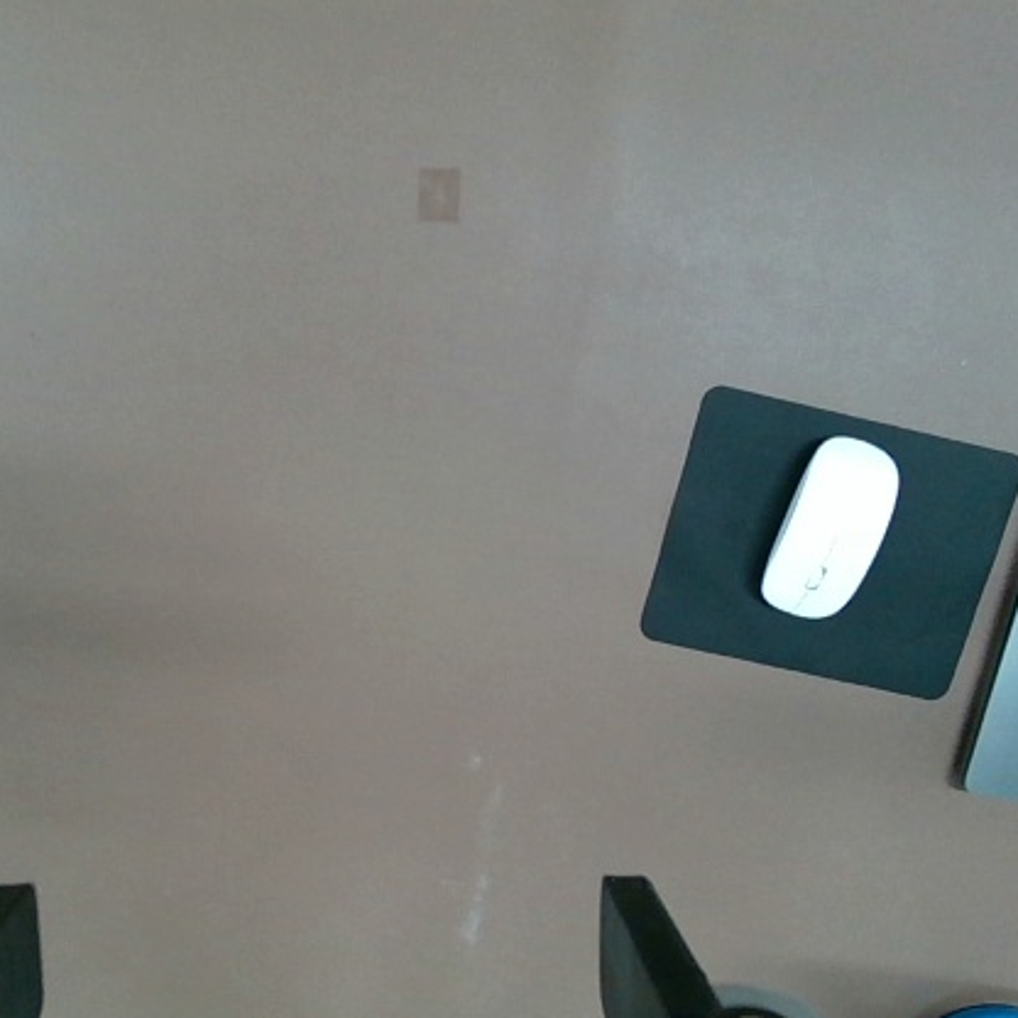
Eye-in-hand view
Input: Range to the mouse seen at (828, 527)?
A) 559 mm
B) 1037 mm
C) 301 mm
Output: A
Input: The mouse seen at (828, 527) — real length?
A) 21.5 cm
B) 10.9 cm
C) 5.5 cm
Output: B
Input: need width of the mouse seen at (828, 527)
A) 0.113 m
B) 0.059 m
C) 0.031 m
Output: B
